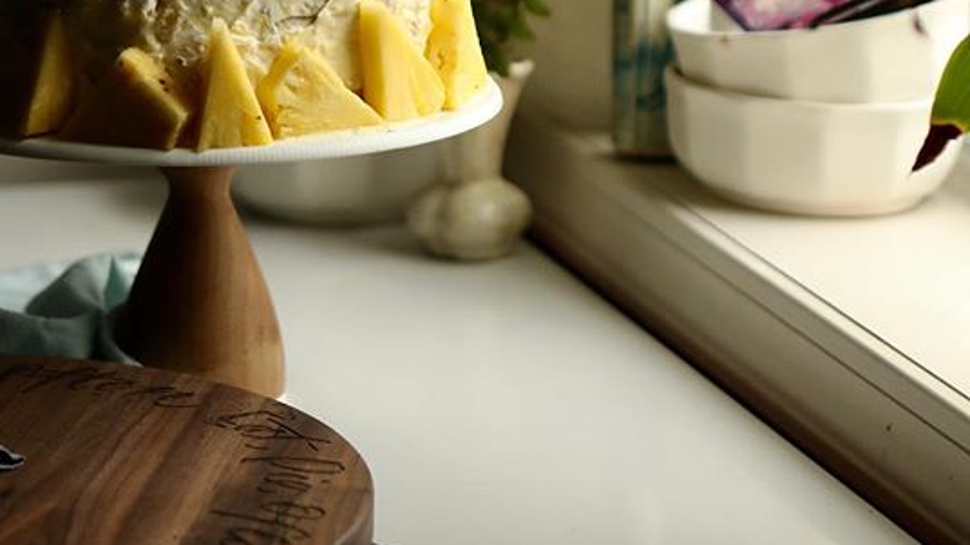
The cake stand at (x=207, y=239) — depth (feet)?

4.7 feet

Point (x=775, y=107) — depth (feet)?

5.1 feet

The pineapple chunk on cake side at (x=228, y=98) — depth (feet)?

4.4 feet

